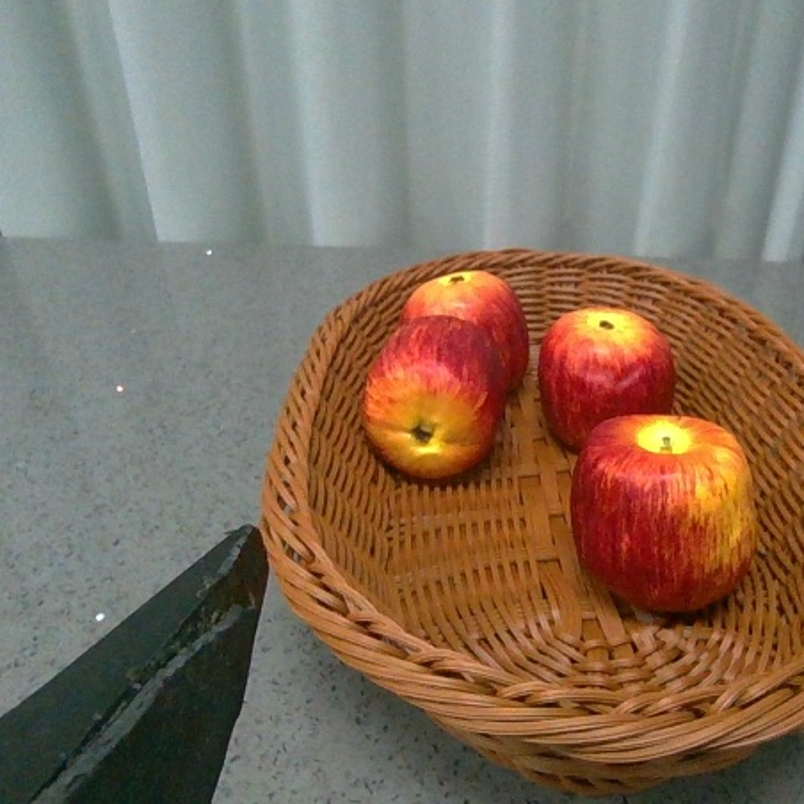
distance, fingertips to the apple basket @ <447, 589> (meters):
0.19
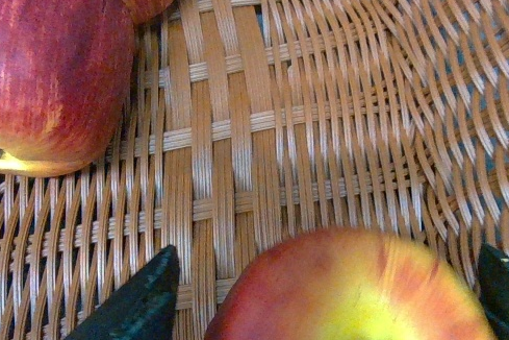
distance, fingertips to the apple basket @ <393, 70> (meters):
0.11
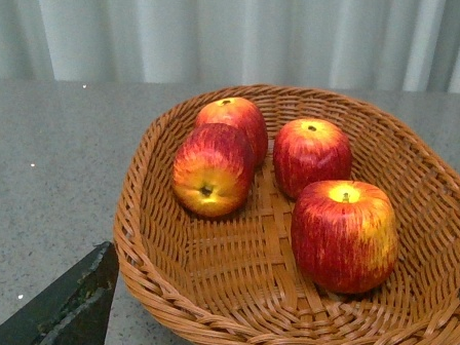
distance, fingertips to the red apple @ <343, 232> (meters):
0.14
